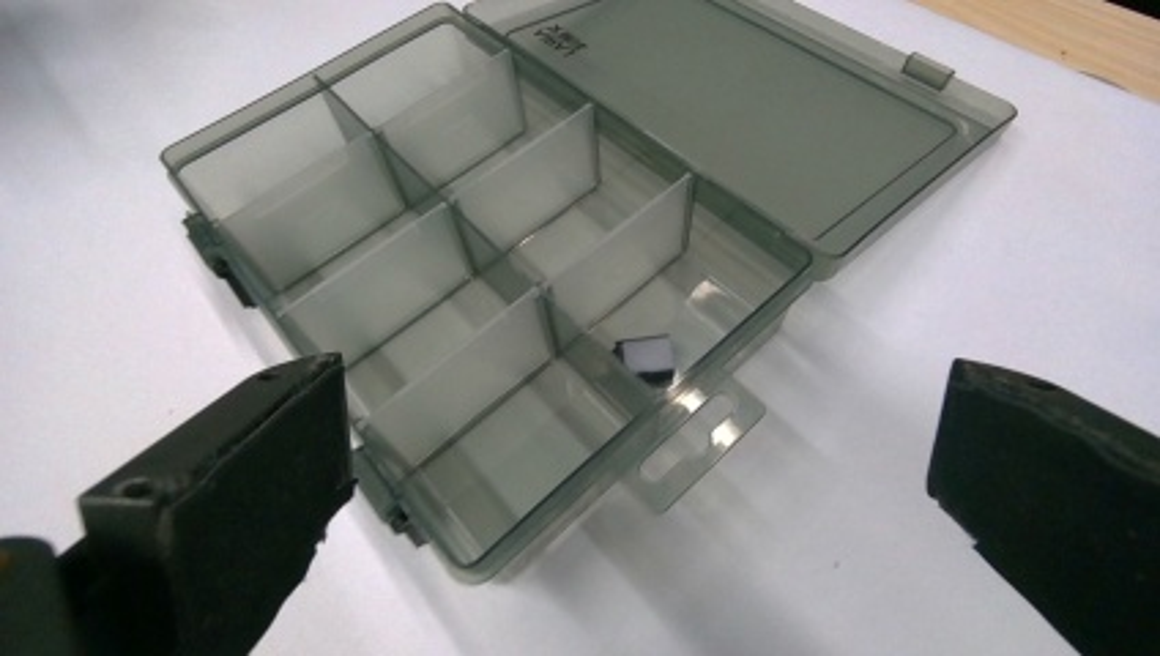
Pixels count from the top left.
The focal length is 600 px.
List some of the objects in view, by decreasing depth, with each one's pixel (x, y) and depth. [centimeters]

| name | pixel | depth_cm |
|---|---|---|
| gray plastic compartment box | [540, 247] | 23.3 |
| small black square object | [652, 359] | 19.7 |

